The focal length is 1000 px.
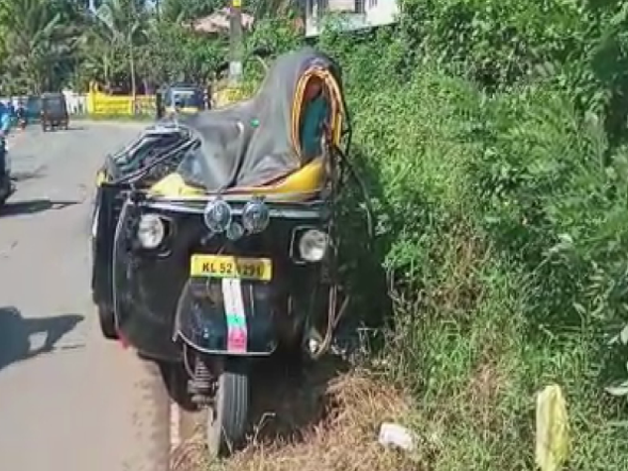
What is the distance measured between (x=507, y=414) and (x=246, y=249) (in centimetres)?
154

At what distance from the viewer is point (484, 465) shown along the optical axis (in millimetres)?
3958

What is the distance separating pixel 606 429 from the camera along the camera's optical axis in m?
3.55

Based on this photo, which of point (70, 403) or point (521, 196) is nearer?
point (521, 196)

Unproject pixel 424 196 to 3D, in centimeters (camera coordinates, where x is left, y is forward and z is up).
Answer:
(-60, 547, 21)

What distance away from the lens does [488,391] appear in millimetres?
4227

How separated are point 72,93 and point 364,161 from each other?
60.5 metres

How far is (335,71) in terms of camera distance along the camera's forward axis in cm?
545

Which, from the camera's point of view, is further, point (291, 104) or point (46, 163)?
point (46, 163)

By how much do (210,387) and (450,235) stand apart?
1468 mm

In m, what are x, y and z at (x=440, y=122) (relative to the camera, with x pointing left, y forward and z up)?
(-0.83, 6.51, 0.74)

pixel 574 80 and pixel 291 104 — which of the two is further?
pixel 291 104

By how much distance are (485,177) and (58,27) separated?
6865 centimetres

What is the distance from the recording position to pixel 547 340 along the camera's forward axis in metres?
4.06

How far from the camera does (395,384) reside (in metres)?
5.03

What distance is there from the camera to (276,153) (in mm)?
5280

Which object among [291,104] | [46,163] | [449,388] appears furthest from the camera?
[46,163]

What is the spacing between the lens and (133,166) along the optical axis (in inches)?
246

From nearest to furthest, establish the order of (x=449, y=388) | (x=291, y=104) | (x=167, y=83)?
(x=449, y=388) → (x=291, y=104) → (x=167, y=83)

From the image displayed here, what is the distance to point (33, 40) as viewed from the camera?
215ft

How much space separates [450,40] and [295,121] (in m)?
1.58

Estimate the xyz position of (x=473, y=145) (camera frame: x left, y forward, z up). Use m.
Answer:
(-0.73, 4.57, 0.41)

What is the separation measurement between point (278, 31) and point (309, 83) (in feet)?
33.3
